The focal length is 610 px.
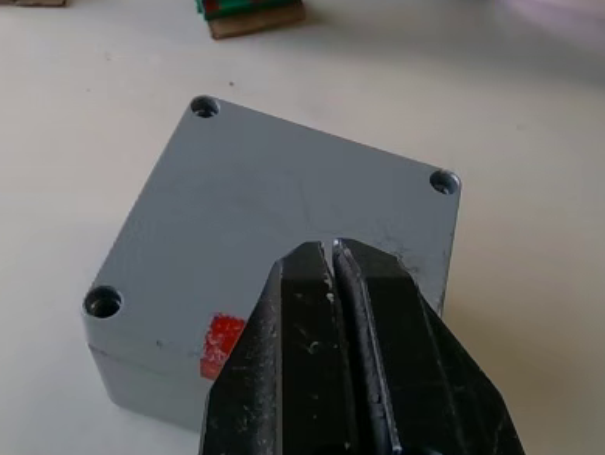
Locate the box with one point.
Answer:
(272,269)

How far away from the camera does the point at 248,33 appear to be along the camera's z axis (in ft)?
0.85

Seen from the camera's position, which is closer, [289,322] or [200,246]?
[289,322]

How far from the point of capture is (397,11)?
283mm

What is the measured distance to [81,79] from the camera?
232 millimetres

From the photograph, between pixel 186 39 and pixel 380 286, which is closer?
pixel 380 286

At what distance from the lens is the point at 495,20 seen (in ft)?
0.96

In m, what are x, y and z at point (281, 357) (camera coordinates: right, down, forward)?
(-0.002, 0.014, 0.066)

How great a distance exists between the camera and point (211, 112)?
16.5 cm

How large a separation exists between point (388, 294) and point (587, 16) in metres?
0.29

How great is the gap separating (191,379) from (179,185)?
0.04 meters

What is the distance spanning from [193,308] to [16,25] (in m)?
0.18

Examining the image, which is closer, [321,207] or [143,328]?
[143,328]

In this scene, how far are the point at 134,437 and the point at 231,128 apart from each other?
87 mm

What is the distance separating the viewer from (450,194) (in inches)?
6.23

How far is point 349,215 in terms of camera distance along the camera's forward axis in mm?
149

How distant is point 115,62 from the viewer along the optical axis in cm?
23.9

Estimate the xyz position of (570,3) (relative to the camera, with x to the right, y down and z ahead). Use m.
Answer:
(0.134, -0.112, 0.309)
